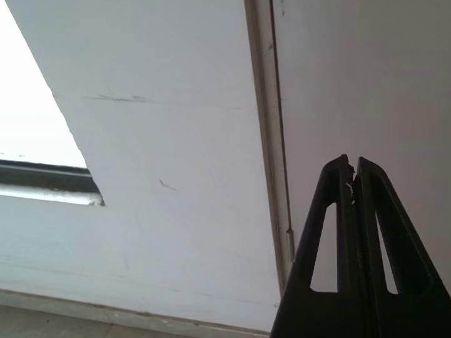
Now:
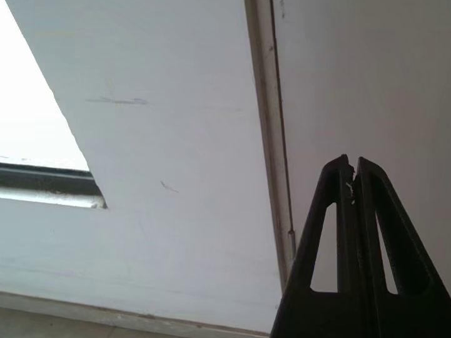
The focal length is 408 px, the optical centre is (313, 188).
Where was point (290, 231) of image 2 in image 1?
[288, 230]
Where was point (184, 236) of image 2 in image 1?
[182, 234]
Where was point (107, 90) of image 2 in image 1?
[106, 87]
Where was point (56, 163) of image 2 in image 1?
[54, 160]
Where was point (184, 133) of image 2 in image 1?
[183, 130]
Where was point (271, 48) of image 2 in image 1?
[271, 46]
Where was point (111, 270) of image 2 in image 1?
[108, 268]
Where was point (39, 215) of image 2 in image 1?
[36, 212]
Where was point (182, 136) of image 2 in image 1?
[180, 133]
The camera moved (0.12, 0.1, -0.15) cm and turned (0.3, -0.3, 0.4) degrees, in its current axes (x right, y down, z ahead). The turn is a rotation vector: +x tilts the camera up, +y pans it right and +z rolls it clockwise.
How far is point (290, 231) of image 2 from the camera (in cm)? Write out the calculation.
Match in image 1: (288, 230)
Lens distortion: small
Without the rotation = (288, 230) rotated by (-0.3, 0.3, -0.4) degrees = (290, 232)
Parallax in y = 232 - 231 = 1 px, too small to triangulate
Estimated depth ≈ 93.3 cm
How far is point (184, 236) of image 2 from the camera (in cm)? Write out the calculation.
Match in image 1: (182, 234)
Lens distortion: small
Without the rotation = (182, 234) rotated by (-0.3, 0.3, -0.4) degrees = (185, 237)
Parallax in x = 185 - 184 = 1 px, too small to triangulate
Estimated depth ≈ 95.9 cm
